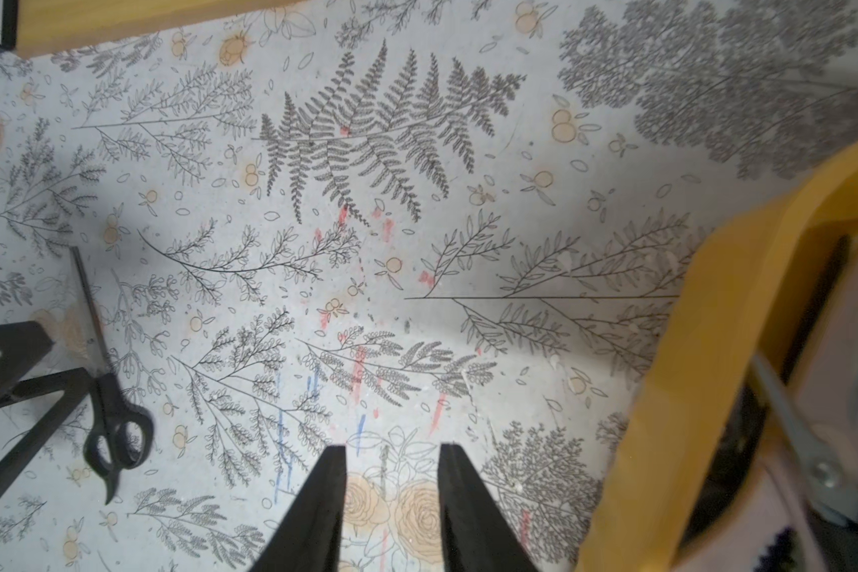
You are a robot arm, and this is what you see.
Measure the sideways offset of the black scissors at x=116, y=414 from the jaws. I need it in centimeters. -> 18.1 centimeters to the left
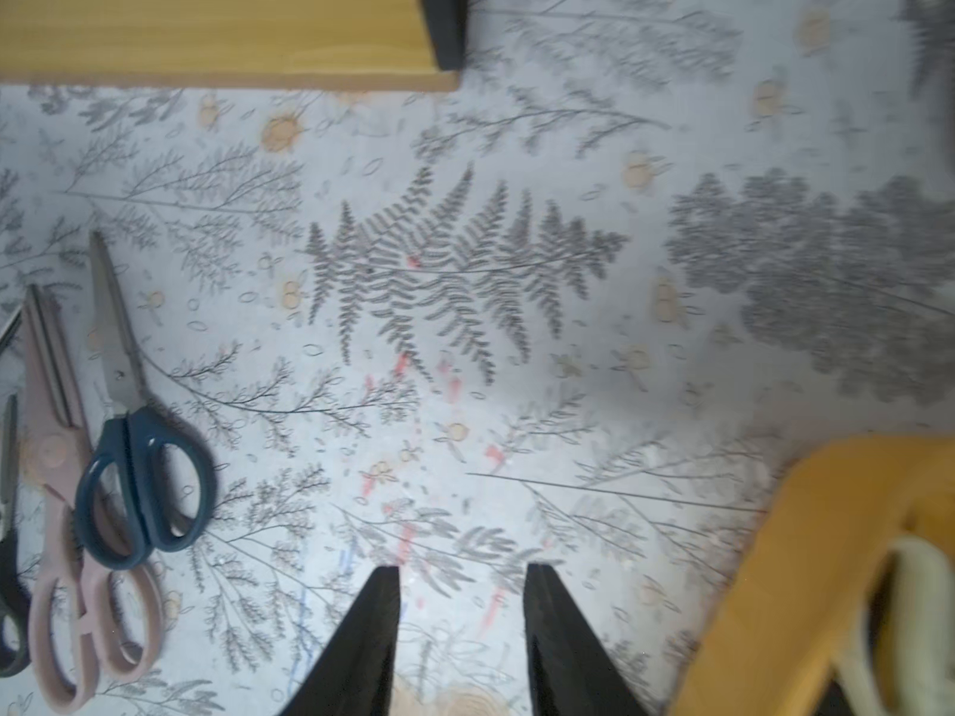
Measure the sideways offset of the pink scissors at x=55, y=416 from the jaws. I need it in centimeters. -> 21.9 centimeters to the left
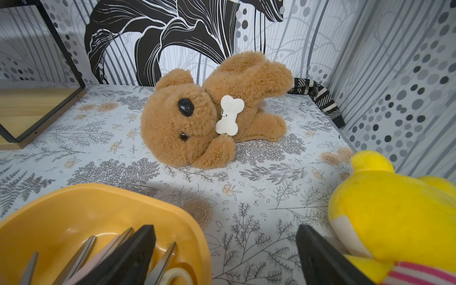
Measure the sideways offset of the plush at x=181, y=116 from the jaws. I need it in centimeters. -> 5.2 centimeters to the left
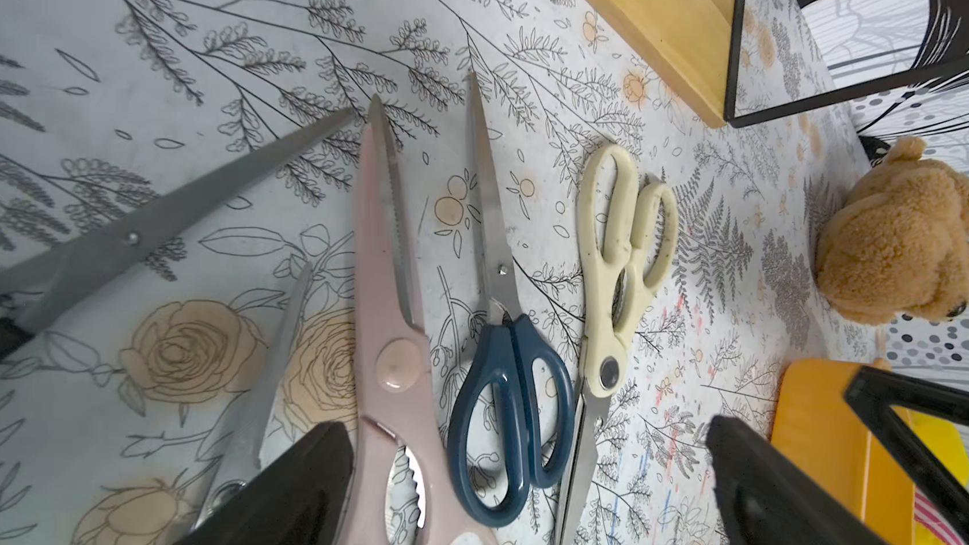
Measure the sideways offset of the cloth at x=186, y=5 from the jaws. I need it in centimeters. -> 9.6 centimeters to the left
